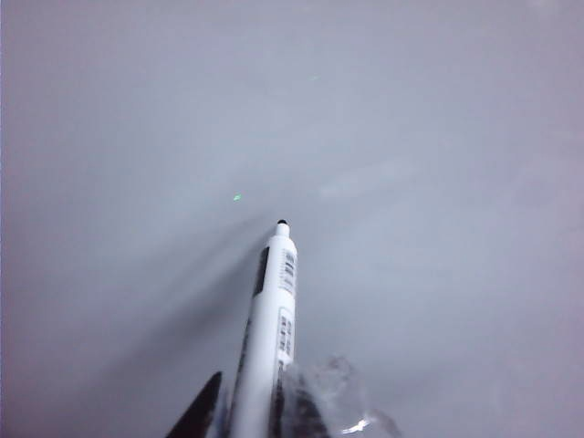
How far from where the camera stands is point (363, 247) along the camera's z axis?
0.646 feet

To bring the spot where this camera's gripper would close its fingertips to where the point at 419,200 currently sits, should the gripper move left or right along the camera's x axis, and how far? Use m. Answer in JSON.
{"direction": "right", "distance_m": 0.061}

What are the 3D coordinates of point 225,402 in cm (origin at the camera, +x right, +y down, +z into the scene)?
(-1.5, 3.9, 8.7)

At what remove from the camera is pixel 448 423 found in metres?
0.22

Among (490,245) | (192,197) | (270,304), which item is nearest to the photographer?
(270,304)

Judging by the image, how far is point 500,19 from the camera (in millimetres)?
144

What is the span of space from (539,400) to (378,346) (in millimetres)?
77

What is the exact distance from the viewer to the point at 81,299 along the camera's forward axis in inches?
10.97

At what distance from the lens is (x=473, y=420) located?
0.691 feet

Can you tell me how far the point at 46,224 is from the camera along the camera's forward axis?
0.870 feet

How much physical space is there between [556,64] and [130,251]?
22.8cm

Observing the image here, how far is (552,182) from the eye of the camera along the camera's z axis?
0.16 metres

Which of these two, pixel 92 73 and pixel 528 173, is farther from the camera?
pixel 92 73

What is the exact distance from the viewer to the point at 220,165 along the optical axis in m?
0.21

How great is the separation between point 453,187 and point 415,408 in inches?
4.89

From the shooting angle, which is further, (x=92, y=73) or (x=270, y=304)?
(x=92, y=73)

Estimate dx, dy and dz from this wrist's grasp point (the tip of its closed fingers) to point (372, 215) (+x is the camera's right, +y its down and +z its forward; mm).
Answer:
(43, -38, 93)

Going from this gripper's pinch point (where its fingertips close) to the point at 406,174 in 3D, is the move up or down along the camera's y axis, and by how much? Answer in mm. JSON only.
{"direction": "up", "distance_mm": 55}

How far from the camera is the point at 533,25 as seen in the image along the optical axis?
14.1cm

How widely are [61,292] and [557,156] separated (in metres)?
0.29

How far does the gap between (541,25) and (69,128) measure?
8.93 inches

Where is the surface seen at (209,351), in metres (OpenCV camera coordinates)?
(-0.054, 0.083, 0.257)

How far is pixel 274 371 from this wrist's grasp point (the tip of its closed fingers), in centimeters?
1.1

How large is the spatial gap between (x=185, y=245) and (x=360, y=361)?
11.5cm

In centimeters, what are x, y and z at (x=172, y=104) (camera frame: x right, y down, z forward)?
(-6.1, -5.6, 20.4)

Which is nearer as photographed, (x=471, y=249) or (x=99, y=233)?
(x=471, y=249)

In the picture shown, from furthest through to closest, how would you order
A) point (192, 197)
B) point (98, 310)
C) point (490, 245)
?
point (98, 310)
point (192, 197)
point (490, 245)
